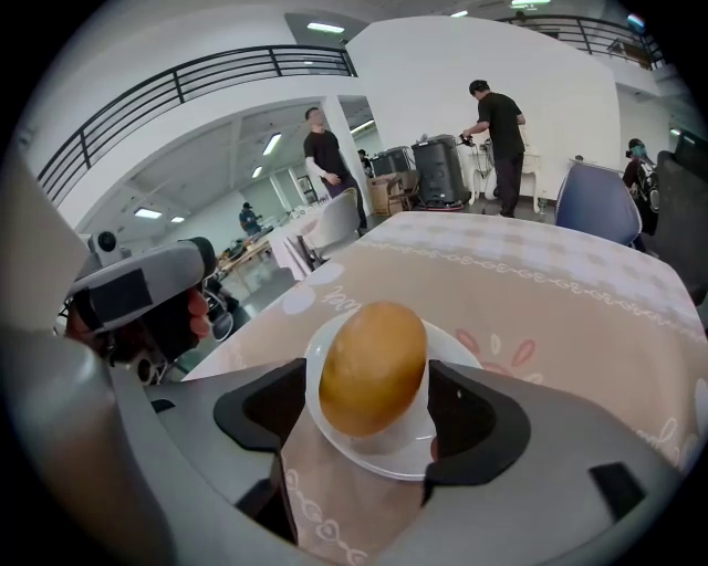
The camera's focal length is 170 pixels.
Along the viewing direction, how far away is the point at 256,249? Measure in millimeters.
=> ~2252 millimeters.
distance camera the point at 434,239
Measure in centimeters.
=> ~26.3 centimeters.
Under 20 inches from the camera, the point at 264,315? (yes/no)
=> Yes.
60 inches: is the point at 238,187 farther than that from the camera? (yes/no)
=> Yes.
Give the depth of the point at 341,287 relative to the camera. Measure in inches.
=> ~9.3 inches.
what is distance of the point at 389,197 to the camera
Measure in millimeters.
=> ~2031 millimeters.
